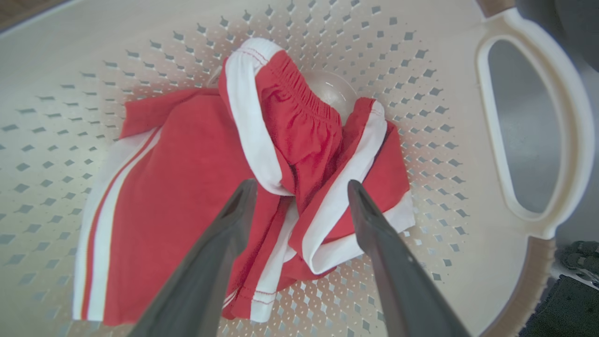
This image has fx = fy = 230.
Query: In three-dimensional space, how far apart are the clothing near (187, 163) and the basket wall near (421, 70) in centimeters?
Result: 16.2cm
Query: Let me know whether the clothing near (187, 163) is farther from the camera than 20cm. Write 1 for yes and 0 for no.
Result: 0
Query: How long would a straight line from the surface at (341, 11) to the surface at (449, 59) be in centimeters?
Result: 7.2cm
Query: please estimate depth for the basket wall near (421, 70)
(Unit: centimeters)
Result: 13.6cm
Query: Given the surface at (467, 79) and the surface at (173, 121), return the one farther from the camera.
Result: the surface at (173, 121)
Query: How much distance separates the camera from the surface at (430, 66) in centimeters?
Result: 13.0cm
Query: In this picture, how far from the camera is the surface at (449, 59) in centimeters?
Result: 11.9cm
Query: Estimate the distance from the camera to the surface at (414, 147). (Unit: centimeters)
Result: 16.6cm
